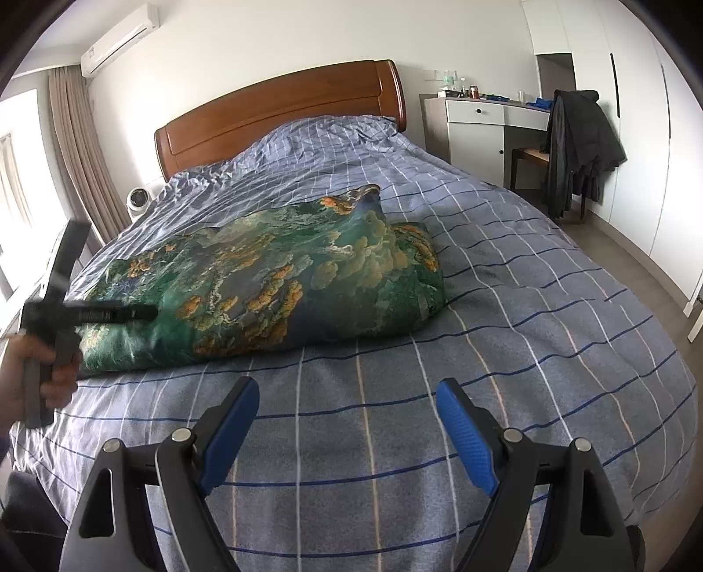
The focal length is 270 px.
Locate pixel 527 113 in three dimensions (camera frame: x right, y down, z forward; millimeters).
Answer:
(1229, -1287, 1176)

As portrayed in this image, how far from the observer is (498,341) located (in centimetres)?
20.9

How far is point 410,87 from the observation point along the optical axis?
151.2 cm

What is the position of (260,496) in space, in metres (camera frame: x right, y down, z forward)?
(-0.058, 0.130, 0.140)

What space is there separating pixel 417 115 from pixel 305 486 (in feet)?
7.37

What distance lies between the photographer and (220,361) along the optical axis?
0.25 m

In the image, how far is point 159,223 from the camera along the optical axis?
895 mm

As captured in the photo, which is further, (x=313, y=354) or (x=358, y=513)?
(x=313, y=354)

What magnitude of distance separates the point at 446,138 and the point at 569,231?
100.8 cm

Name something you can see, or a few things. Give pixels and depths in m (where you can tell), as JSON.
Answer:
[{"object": "blue-grey checked cover", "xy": [505, 308], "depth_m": 0.235}, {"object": "dark coat", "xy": [576, 145]}, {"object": "small white fan", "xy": [139, 199], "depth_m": 1.818}, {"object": "white desk", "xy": [479, 119], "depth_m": 1.246}, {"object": "wooden headboard", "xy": [281, 110], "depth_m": 1.479}]

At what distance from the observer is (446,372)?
19.8cm

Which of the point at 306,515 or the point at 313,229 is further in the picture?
the point at 313,229

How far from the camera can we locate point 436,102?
133.4 cm

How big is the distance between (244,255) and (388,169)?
56.9 cm

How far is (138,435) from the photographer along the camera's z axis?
0.18 metres

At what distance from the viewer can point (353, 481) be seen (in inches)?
5.69

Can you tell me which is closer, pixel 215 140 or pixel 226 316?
pixel 226 316

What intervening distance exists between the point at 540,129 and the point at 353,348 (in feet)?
6.92
